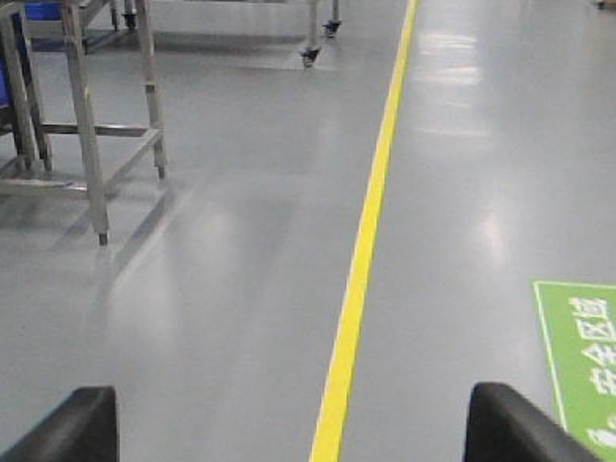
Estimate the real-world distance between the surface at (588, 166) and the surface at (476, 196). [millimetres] approximately 557 mm
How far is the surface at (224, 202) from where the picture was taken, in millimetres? approximately 2771 mm
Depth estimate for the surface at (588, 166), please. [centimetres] approximately 307.5 cm
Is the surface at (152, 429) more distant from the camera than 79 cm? yes
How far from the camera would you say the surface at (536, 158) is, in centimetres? approximately 316.1 cm
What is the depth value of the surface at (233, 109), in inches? approximately 147.5 in
